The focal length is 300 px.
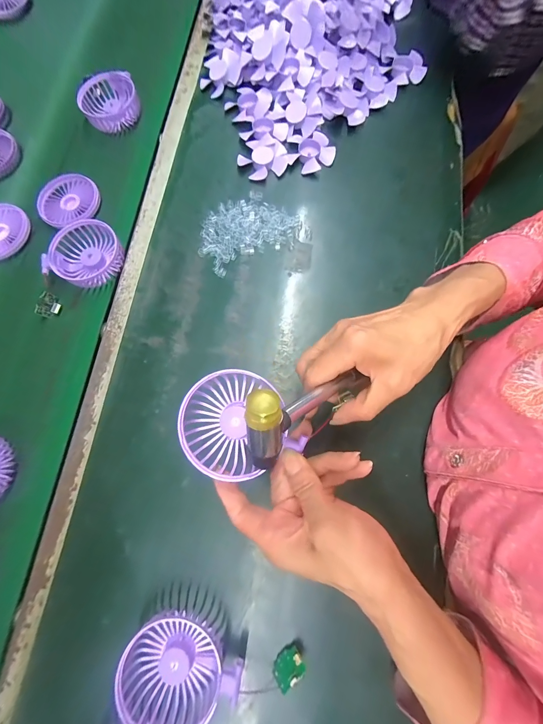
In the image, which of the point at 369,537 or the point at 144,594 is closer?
the point at 369,537

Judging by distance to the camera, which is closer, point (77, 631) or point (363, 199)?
point (77, 631)

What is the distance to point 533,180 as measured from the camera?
3.986 ft

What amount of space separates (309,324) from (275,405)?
0.198m

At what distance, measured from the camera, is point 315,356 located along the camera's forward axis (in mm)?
247

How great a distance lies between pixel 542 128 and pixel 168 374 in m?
1.806

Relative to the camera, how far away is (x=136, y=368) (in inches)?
14.10

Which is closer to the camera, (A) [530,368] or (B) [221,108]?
(A) [530,368]

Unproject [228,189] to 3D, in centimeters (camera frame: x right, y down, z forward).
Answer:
(-6.2, -24.6, 42.1)

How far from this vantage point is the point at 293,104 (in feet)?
1.404

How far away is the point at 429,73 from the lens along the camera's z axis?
1.499 feet

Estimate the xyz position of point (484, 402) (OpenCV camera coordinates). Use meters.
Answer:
(0.182, 0.034, 0.252)

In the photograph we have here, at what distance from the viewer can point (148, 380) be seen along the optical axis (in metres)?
0.354

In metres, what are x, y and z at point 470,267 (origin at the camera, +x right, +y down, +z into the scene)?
(0.179, -0.086, 0.267)

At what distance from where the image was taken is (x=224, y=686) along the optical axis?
0.835 ft

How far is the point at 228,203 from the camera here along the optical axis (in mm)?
408

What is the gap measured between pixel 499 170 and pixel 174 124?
139.6cm

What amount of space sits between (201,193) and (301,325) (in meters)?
0.243

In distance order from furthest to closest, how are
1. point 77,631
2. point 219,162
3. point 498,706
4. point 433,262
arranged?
point 219,162, point 433,262, point 77,631, point 498,706

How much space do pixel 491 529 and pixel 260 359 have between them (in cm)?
25.8

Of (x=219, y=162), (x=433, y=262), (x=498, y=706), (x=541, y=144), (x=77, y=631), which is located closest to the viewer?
(x=498, y=706)

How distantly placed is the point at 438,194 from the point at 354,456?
39.2cm

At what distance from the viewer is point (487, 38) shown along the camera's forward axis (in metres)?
0.388
